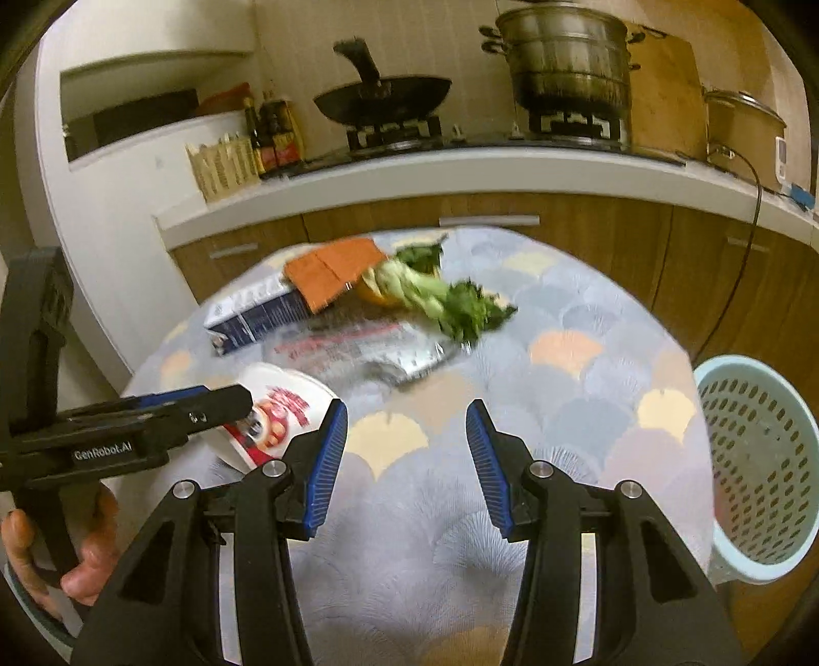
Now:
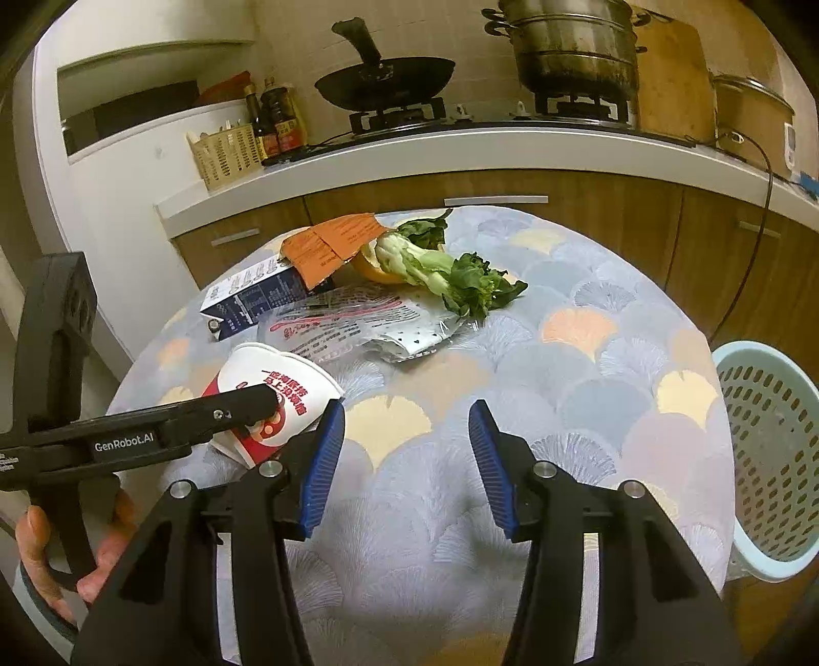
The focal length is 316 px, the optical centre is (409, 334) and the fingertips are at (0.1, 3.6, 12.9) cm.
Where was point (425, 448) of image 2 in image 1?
[422, 460]
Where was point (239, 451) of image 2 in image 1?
[243, 457]
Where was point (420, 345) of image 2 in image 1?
[417, 366]
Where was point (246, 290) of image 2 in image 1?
[250, 309]
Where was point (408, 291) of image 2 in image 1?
[405, 314]
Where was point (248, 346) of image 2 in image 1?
[253, 365]
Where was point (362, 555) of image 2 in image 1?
[365, 558]
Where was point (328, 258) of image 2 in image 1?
[330, 281]
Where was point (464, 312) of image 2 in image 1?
[457, 335]
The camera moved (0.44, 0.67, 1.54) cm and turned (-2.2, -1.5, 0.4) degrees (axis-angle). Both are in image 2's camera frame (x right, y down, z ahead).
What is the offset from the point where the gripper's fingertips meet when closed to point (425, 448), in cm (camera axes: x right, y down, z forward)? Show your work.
Same point in image 1: (422, 460)
Lens distortion: small
Corrected for the turn = (422, 460) rotated by (2.2, 1.5, -0.4) degrees = (431, 446)
Shift in x = 431 - 425 = 6 px, too small to triangulate
Depth ≈ 16.2 cm
Right of the camera ≈ 0.9 cm
Down from the camera ≈ 6.1 cm
Offset = (right, down, depth) - fingertips = (0.9, 6.1, 16.2) - (0.1, 3.6, 12.9) = (0.8, 2.5, 3.3) cm
Between the fingers? no
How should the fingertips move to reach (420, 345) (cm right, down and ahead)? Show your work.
Same point in image 1: (417, 366)
Lens distortion: small
Corrected for the turn = (417, 366) rotated by (2.2, 1.5, -0.4) degrees = (425, 354)
Shift in y = 354 - 345 = 9 px, too small to triangulate
Depth ≈ 19.8 cm
Right of the camera = (x - centre x) · depth / focal length = (420 - 409) · 19.8 / 316 = 0.7 cm
Down from the camera = (y - centre y) · depth / focal length = (345 - 334) · 19.8 / 316 = 0.7 cm
Offset = (right, down, depth) - fingertips = (0.7, 0.7, 19.8) - (0.1, 3.6, 12.9) = (0.6, -2.9, 6.9) cm
Between the fingers? no
